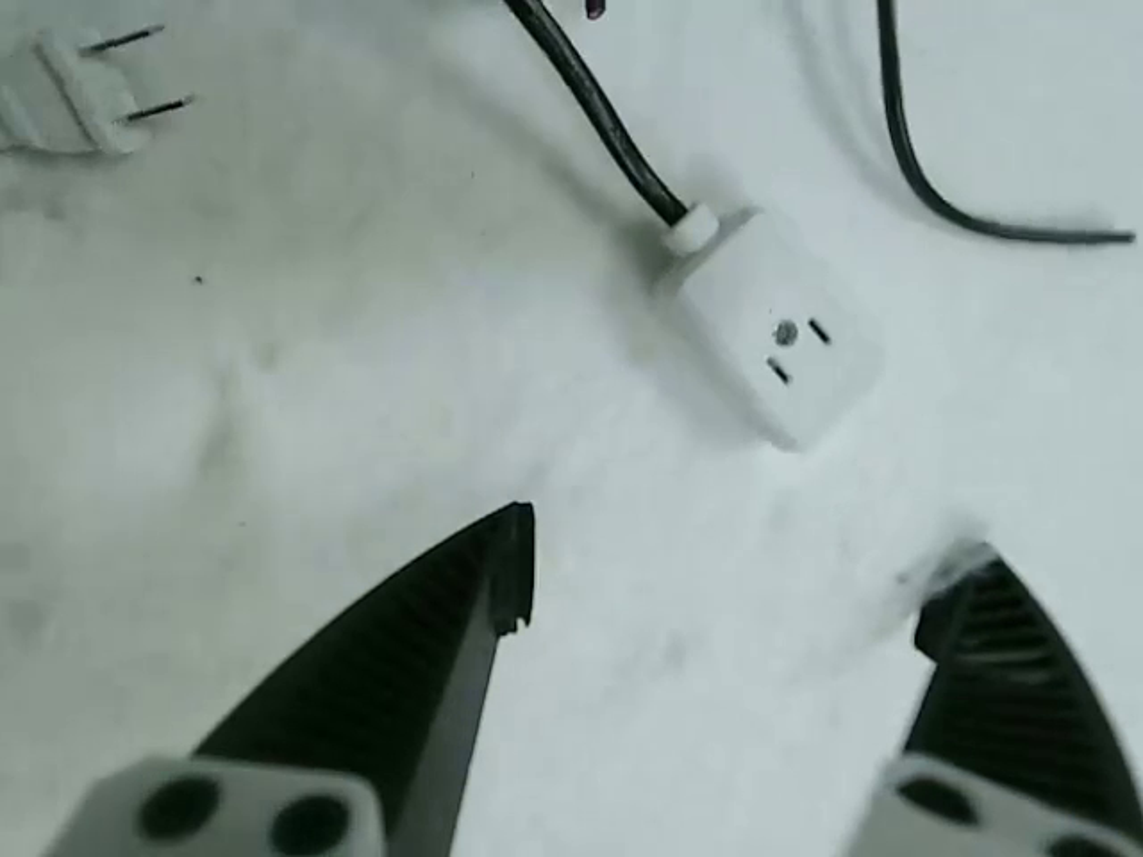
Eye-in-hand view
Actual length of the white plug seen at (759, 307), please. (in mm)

It measures roughly 54 mm.

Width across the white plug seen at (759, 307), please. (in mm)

Just about 31 mm.

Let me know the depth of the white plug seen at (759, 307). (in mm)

Roughly 170 mm from the viewpoint.

